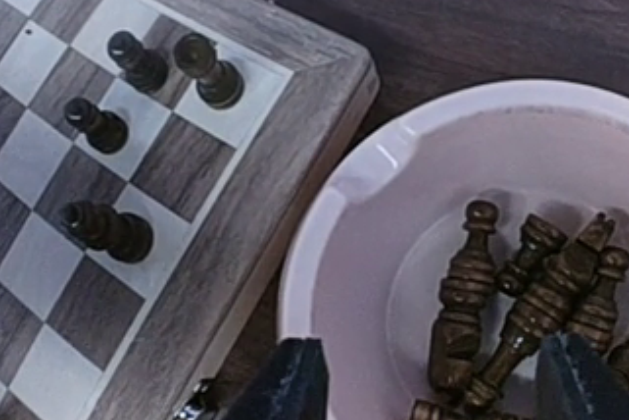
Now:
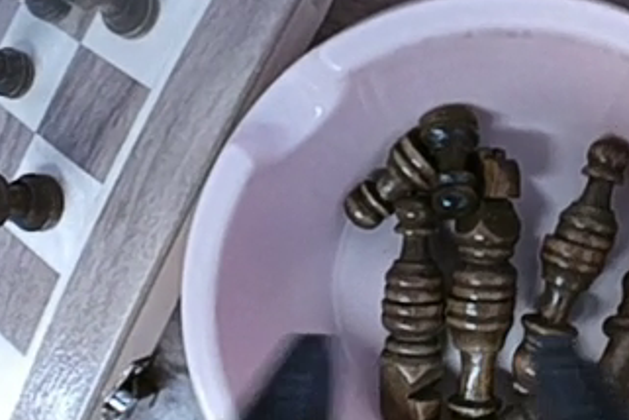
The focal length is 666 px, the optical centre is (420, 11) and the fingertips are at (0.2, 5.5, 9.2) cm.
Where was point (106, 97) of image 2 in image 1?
[196, 154]
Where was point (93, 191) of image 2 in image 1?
[181, 229]
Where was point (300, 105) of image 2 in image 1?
[382, 159]
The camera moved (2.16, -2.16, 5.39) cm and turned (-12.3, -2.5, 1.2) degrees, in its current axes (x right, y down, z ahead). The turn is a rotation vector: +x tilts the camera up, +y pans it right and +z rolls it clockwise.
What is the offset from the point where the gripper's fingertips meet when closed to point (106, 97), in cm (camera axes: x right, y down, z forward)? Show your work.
In image 1: (196, 154)
Lens distortion: too large to triangulate
Depth by eye ≈ 17.3 cm
Right of the camera ≈ -8.9 cm
Down from the camera ≈ 2.4 cm
Offset = (right, down, depth) - fingertips = (-8.9, 2.4, 17.3) - (0.2, 5.5, 9.2) = (-9.1, -3.1, 8.1) cm
Is that point where the fingertips would close? no
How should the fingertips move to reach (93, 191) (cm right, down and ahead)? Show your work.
In image 1: (181, 229)
Lens distortion: too large to triangulate
Depth by eye ≈ 16.6 cm
Right of the camera ≈ -9.2 cm
Down from the camera ≈ 5.0 cm
Offset = (right, down, depth) - fingertips = (-9.2, 5.0, 16.6) - (0.2, 5.5, 9.2) = (-9.4, -0.5, 7.4) cm
Is that point where the fingertips would close? no
